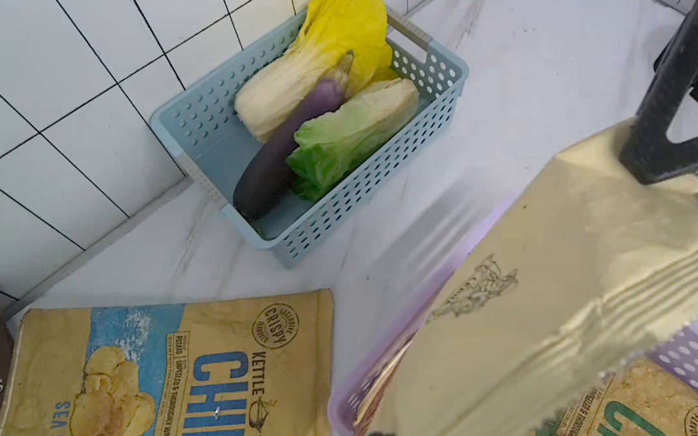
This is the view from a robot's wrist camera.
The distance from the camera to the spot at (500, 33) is 59.3 centimeters.
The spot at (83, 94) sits 41.1 centimeters from the camera.
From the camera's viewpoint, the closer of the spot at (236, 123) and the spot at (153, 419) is the spot at (153, 419).
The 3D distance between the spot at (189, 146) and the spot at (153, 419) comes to 26.7 centimeters.
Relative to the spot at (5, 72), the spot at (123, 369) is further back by 7.2 centimeters.
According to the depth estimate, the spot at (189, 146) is 51.5 centimeters from the camera.
